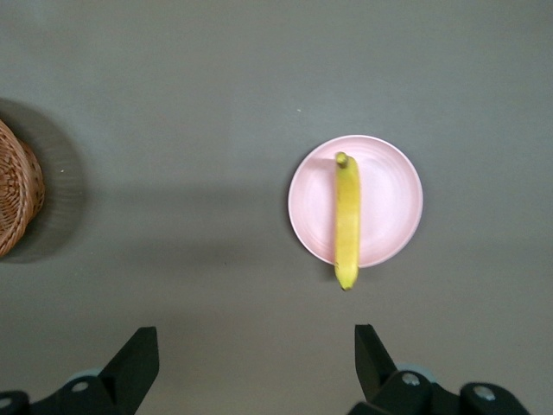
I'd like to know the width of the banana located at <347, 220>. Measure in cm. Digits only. 3.7
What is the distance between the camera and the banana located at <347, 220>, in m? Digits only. 0.498
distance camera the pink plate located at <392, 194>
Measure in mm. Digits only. 505
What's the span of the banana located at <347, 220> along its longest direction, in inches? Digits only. 7.9
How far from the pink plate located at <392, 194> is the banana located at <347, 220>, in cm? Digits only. 8.1
